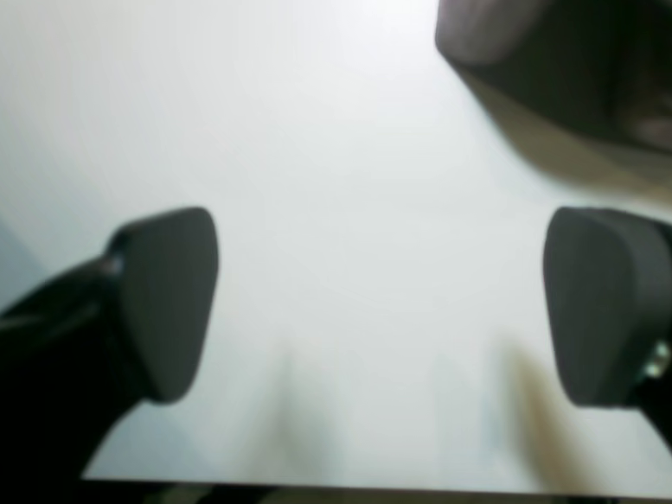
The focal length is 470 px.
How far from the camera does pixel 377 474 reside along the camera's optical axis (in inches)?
8.94

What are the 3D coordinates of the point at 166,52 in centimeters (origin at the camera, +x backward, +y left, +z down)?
(-23.0, 7.8, -9.3)

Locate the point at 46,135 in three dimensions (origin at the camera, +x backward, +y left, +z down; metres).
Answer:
(-0.249, 0.141, -0.057)

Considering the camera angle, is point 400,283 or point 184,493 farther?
point 184,493

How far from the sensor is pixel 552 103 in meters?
0.19

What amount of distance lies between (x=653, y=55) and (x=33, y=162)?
285 millimetres

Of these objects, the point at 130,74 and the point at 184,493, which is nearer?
the point at 130,74

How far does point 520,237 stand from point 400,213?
0.178 ft

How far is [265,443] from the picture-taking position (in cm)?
23.9

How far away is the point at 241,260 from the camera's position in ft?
0.76

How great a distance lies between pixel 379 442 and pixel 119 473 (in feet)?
0.47

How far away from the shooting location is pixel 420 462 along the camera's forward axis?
0.22 m

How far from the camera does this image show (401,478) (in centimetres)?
22.4

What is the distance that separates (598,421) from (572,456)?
2.1 centimetres

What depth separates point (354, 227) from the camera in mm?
218

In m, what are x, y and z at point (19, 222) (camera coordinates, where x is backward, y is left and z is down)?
(-0.257, 0.160, -0.015)

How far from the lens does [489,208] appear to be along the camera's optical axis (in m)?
0.20

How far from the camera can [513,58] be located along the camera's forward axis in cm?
19.5

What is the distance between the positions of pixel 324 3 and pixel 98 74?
114 mm

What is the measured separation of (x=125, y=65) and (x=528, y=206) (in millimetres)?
198
